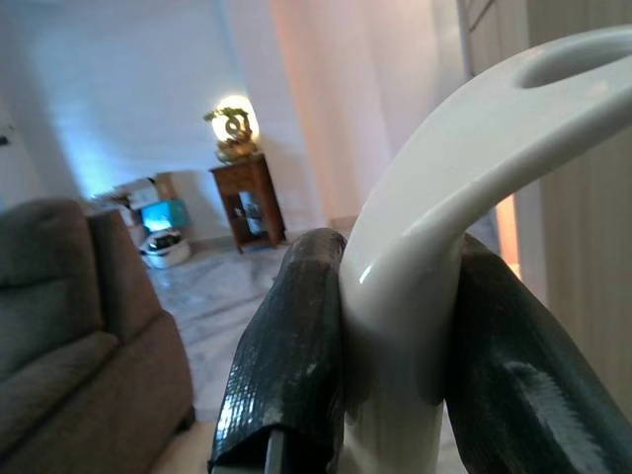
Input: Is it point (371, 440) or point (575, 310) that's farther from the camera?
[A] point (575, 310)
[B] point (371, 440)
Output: [A]
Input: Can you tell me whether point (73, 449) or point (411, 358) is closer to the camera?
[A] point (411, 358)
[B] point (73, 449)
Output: [A]
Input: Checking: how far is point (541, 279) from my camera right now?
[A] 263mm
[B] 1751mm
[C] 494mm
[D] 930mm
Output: [D]
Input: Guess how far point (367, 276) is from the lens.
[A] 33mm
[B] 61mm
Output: [B]
